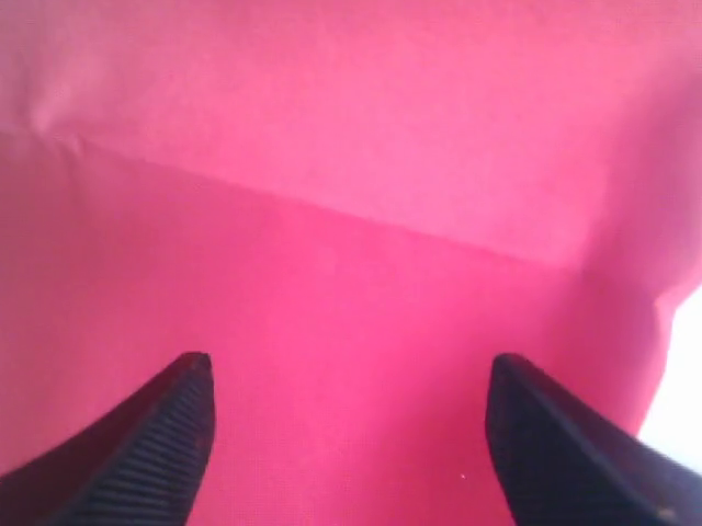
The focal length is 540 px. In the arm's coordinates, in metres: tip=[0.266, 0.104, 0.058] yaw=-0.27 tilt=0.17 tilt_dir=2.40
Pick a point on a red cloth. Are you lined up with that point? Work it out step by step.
Red cloth: at (354, 199)
Going straight down, the gripper lands at: (380, 290)
Gap right in the image ~ -0.009 m
Gap up in the image ~ 0.030 m
Image right, in the arm's axes = (cos(yaw), sin(yaw)) = (cos(-0.27), sin(-0.27)) = (0.964, -0.267)
Image up, in the arm's axes = (-sin(yaw), cos(yaw)) = (0.267, 0.964)
Move = gap right * image right + gap up * image up = -0.009 * (0.964, -0.267) + 0.030 * (0.267, 0.964) = (-0.001, 0.031) m
New position = tip + move = (0.266, 0.104) + (-0.001, 0.031) = (0.265, 0.135) m
Length of the move = sqrt((-0.001)**2 + 0.031**2) = 0.031 m
Lined up (within 0.02 m)? 0.031 >= 0.02, so no
